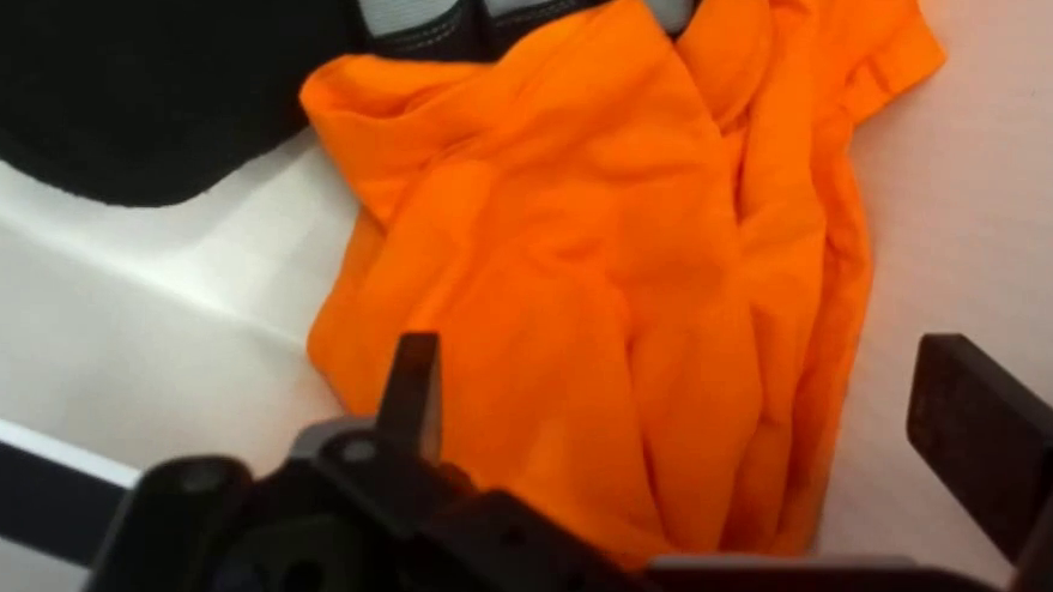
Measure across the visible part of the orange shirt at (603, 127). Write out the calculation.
True size ≈ 13.1 cm
Endpoints: (345, 57), (856, 196)
Apparent size = √((856 − 345)² + (196 − 57)²) = 530 px
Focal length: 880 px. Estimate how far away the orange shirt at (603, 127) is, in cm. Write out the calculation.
Distance from the camera = focal length × true size ÷ apparent size = 880 × 13.1 ÷ 530 = 21.8 cm
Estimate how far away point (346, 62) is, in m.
0.205
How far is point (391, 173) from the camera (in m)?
0.217
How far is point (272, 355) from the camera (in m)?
0.253
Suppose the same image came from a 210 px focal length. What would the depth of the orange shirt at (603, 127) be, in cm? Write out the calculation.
Distance from the camera = focal length × true size ÷ apparent size = 210 × 13.1 ÷ 530 = 5.2 cm
